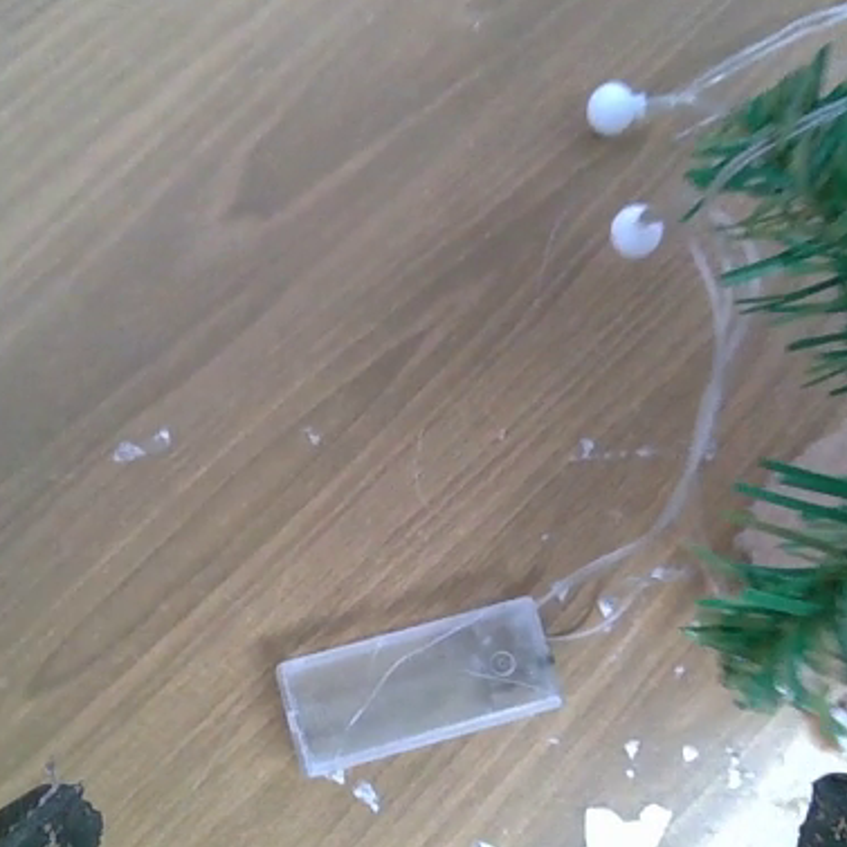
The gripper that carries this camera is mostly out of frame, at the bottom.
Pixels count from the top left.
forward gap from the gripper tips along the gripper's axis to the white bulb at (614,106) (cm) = 24.4
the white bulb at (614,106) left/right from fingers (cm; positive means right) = +5.6
